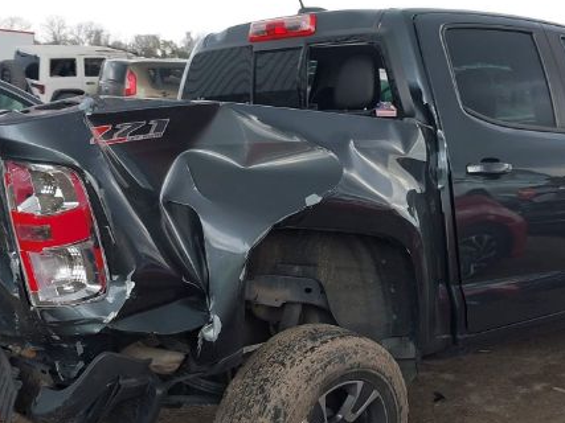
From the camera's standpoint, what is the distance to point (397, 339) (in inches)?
134

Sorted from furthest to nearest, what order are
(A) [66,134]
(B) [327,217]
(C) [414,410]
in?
(C) [414,410]
(B) [327,217]
(A) [66,134]

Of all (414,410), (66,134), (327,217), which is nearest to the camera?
(66,134)

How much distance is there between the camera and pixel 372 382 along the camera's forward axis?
3.03 meters

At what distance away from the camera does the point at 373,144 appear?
3.18 meters

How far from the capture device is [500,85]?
12.3 feet

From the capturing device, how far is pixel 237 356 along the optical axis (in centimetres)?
286

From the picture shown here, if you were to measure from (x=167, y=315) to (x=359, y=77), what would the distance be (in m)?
1.55

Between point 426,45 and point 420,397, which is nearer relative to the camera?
point 426,45

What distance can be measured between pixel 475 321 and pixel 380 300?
457mm

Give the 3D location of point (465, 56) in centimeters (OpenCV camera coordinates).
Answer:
(77, -66, 364)

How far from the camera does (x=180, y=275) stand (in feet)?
8.83

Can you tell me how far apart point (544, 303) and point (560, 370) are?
1.11m

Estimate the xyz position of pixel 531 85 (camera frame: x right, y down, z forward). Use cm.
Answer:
(113, -57, 387)

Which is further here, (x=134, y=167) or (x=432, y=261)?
(x=432, y=261)

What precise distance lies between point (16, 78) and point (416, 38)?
15927 millimetres

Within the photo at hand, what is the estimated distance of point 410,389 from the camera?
14.7ft

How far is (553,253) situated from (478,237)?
0.51 meters

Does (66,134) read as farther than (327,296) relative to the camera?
No

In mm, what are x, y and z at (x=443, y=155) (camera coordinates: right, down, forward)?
(639, -222, 3387)

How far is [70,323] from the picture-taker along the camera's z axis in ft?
8.38

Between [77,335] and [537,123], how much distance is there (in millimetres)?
2278

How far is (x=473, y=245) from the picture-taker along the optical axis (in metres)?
3.46
